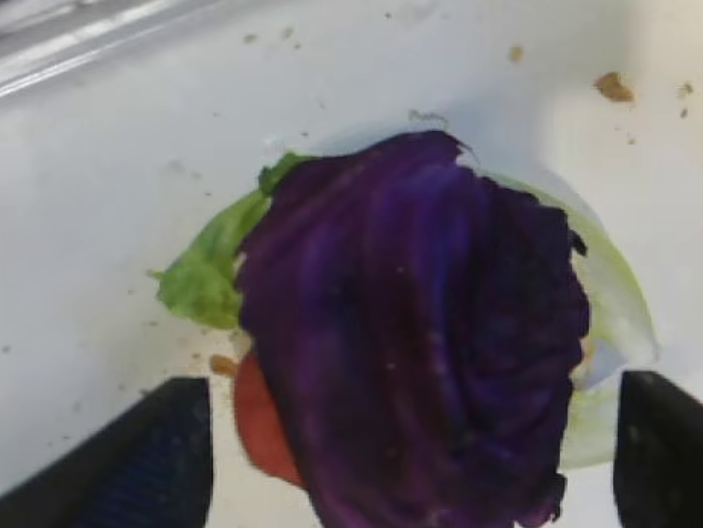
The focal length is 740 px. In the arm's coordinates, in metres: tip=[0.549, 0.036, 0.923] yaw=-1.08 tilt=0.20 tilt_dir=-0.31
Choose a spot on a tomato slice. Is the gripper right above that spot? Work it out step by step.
Tomato slice: pixel (257, 416)
Spot straight below the gripper: (391, 361)
Error right in the image ≈ -0.028 m
Error up in the image ≈ -0.021 m
Image right, in the arm's axes = (cos(yaw), sin(yaw)) = (cos(-1.08), sin(-1.08)) = (0.471, -0.882)
Image up, in the arm's axes = (-sin(yaw), cos(yaw)) = (0.882, 0.471)
Move = error right × image right + error up × image up = -0.028 × (0.471, -0.882) + (-0.021) × (0.882, 0.471) = (-0.032, 0.015) m
Target = tip + move = (0.549, 0.036) + (-0.032, 0.015) = (0.517, 0.051) m
Distance to move = √((-0.032)² + 0.015²) = 0.035 m
Lined up (within 0.02 m)? 0.035 ≥ 0.02, so no
